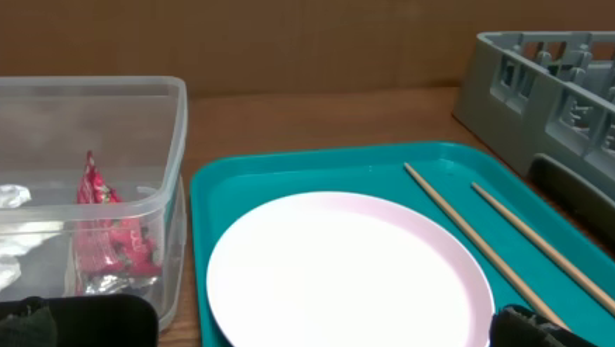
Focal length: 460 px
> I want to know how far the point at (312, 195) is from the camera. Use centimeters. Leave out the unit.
37.5
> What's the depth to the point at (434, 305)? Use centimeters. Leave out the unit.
31.1
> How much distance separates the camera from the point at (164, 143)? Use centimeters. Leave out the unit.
38.5
